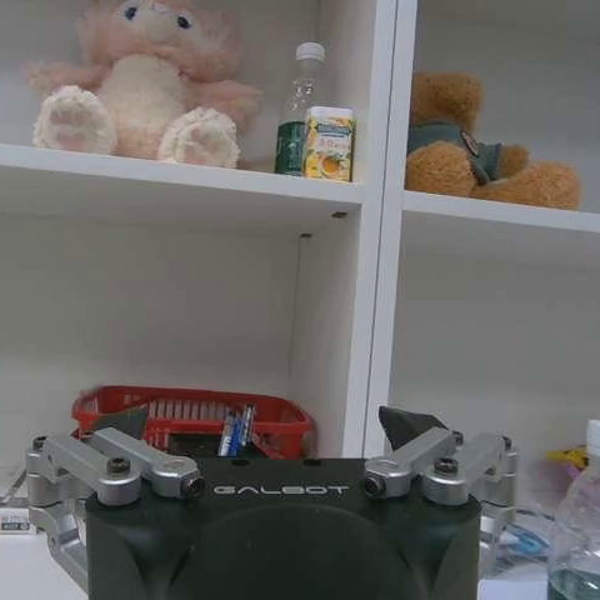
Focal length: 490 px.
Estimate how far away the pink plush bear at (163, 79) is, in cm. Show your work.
True size ≈ 23.5 cm
Edge pixels: (32, 66), (251, 88)
Size in pixels = √((251 − 32)² + (88 − 66)²) = 220 px
Depth = focal length × true size ÷ size in pixels = 490 × 23.5 ÷ 220 = 52.3 cm
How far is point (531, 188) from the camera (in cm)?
50.4
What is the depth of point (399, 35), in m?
0.442
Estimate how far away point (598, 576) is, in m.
0.260
